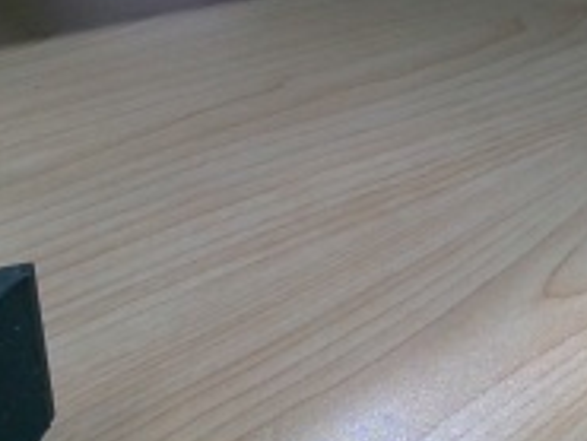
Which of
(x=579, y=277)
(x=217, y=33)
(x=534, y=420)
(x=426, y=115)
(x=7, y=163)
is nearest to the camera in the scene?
(x=534, y=420)

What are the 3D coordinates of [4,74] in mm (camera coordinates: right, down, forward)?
(-141, -71, 342)

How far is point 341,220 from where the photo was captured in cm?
24.5

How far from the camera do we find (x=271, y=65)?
0.360 metres

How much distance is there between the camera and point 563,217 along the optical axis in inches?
9.84

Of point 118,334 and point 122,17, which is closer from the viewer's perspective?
point 118,334

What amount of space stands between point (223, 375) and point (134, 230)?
7.5 cm

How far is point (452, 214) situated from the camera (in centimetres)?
25.1

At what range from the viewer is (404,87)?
34.2 centimetres

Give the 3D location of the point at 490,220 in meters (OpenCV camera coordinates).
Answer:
(0.071, 0.000, 0.247)

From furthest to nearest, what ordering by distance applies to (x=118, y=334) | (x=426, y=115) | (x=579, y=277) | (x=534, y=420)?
(x=426, y=115) → (x=579, y=277) → (x=118, y=334) → (x=534, y=420)

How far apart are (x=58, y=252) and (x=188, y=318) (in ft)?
0.183

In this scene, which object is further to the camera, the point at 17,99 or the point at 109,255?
the point at 17,99

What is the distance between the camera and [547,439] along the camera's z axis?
0.167 metres

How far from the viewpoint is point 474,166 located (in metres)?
0.279

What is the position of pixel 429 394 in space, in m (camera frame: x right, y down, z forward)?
(0.036, 0.046, 0.178)

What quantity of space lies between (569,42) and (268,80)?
0.187m

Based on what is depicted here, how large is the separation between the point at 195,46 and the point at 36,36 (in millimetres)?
89

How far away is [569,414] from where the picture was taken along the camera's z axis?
174 mm

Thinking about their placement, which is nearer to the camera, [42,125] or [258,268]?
[258,268]

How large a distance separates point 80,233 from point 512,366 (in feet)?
0.477

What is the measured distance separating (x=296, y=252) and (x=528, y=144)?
0.129 metres

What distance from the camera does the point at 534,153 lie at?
0.290m
